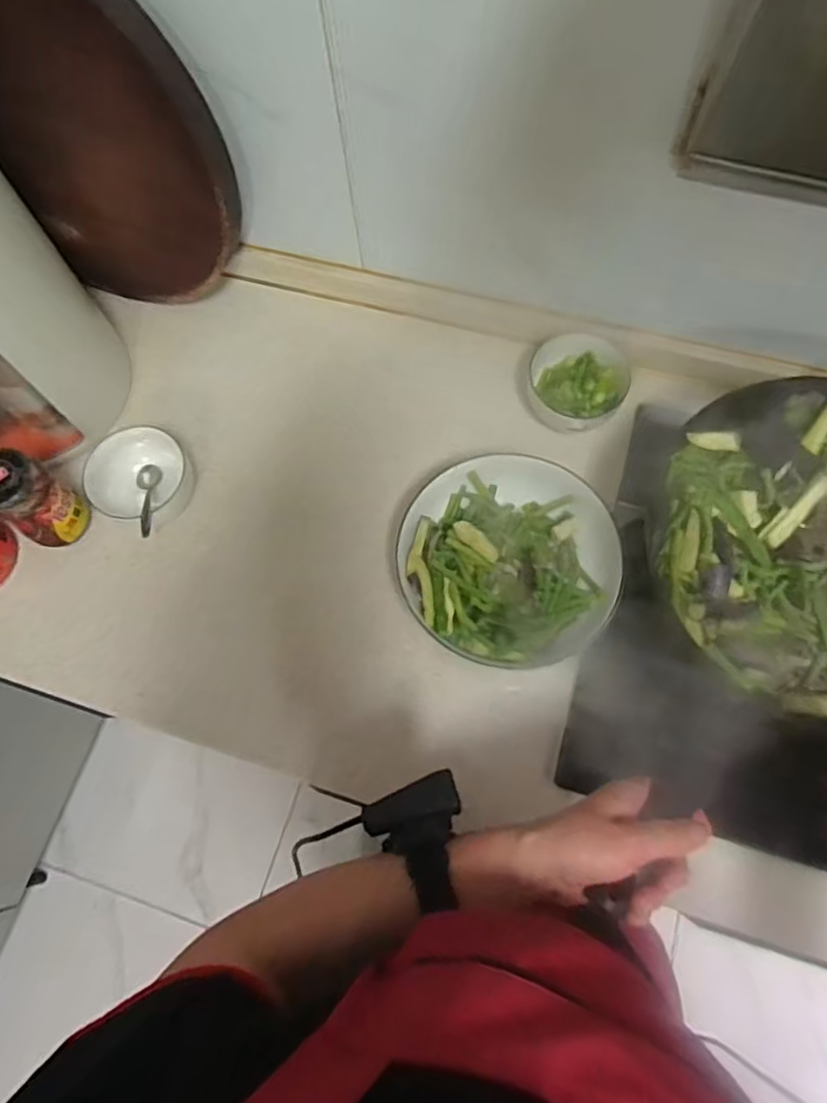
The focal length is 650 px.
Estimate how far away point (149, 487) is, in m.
0.68
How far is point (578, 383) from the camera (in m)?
0.71
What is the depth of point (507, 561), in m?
0.63
